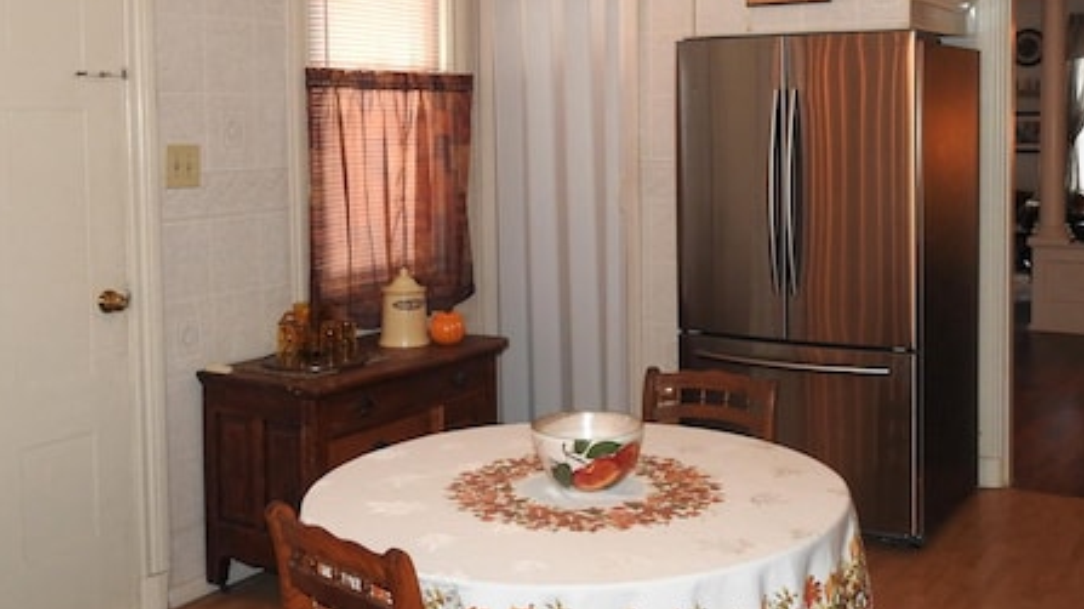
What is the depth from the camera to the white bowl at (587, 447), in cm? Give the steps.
Opposite edges: (532, 440), (642, 440)
Real size parallel to the image plane ≈ 20.2 cm
Size in the image = 642 − 532 = 110 px
Focal length ≈ 1250 px
Distance from the camera = focal length × real size ÷ size in the image = 1250 × 20.2 ÷ 110 = 229.5 cm
